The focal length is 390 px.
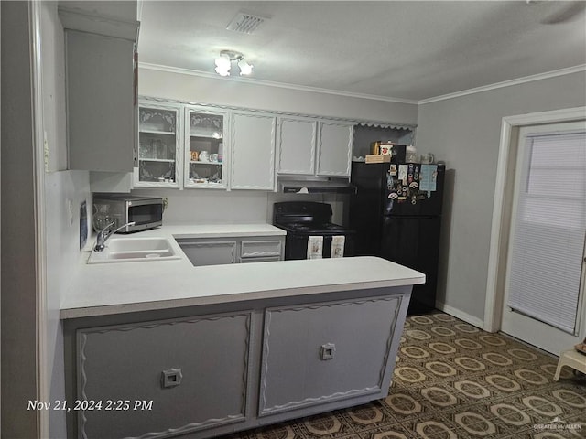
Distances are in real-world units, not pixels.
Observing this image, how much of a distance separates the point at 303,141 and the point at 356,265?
214 centimetres

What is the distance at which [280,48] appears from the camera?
9.65 feet

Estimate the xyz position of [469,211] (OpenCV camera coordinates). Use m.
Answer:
(1.86, -0.08, 4.10)

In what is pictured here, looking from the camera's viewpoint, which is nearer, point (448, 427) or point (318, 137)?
point (448, 427)

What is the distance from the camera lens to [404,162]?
4.24 metres

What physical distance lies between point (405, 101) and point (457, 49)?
1.95 metres

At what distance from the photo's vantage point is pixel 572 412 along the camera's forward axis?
2.57 m

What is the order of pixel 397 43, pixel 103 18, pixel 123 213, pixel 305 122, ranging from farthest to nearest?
pixel 305 122, pixel 123 213, pixel 397 43, pixel 103 18

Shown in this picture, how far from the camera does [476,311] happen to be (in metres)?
4.00

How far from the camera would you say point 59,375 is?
1.55m

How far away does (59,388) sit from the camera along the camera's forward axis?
154cm

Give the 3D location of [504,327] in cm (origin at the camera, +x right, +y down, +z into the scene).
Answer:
(211, 108, 386)

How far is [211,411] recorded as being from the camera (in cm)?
201

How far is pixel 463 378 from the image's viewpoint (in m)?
2.94

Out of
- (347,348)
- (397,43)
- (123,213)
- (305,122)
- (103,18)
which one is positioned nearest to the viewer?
(103,18)

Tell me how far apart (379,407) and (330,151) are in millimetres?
2751

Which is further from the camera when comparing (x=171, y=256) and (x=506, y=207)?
(x=506, y=207)

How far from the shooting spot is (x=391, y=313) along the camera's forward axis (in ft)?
7.77

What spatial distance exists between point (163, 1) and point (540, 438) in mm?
3332

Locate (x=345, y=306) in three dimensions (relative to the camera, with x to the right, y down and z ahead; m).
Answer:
(0.30, 0.50, 2.22)

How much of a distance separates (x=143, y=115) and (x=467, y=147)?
3.32 metres

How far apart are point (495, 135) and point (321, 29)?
2.23m

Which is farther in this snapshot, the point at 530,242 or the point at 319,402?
the point at 530,242
